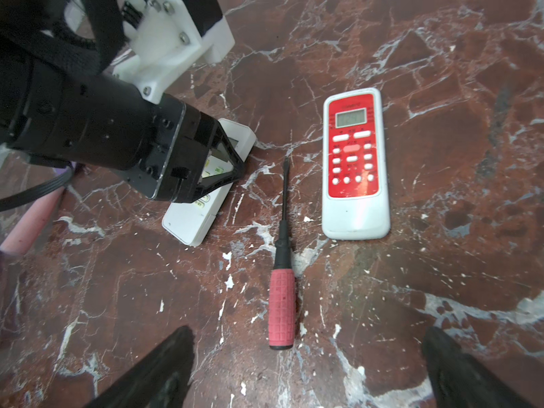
1. After a left-right mirror of this image, would the white remote control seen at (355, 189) sit in the left or right half?
Left
2. Which vertical edge of the picture, left or right, is nearest to the white remote control?
Right
